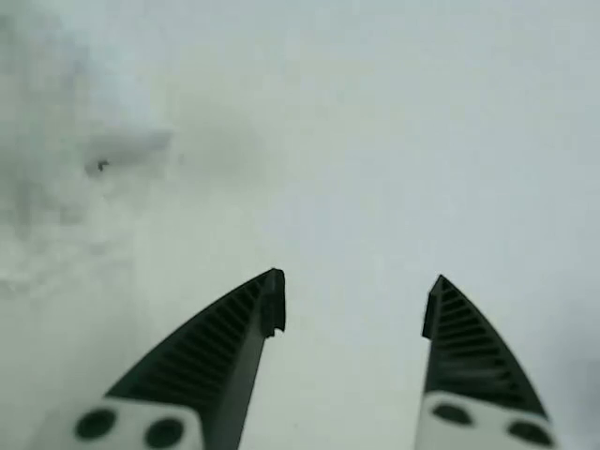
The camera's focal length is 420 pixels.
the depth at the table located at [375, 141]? 19.8 cm
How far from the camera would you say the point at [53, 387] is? 19.3 cm
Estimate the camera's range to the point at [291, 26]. 17.9 cm
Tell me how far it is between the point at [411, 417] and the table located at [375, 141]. 15.1 cm
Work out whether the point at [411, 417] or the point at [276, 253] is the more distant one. The point at [411, 417]
